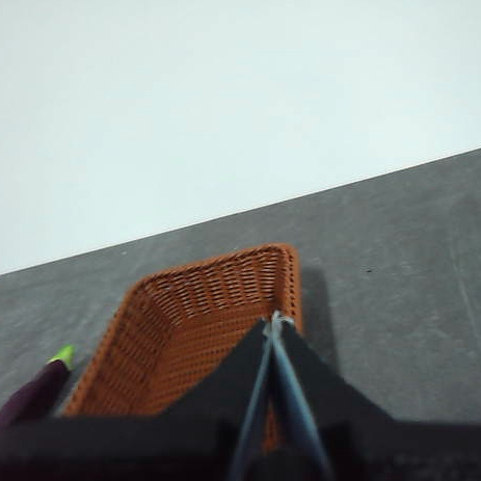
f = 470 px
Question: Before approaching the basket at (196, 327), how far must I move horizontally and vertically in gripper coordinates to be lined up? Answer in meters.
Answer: left 0.086, down 0.202

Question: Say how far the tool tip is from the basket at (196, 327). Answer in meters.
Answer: 0.390

